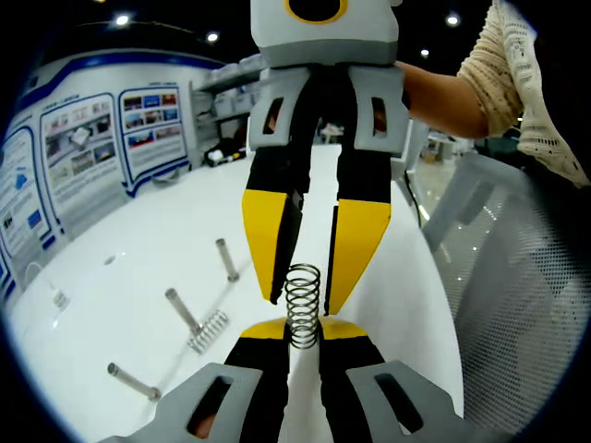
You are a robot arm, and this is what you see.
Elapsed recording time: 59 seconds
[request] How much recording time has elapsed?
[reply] 59 seconds
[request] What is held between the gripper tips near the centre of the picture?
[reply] A metal coil spring
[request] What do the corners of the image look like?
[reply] Dark, with heavy vignetting
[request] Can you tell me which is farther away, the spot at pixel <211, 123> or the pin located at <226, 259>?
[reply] The spot at pixel <211, 123>
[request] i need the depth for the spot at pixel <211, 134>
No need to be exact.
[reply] Approximately 259 cm
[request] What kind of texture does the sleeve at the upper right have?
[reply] A cream, open knit
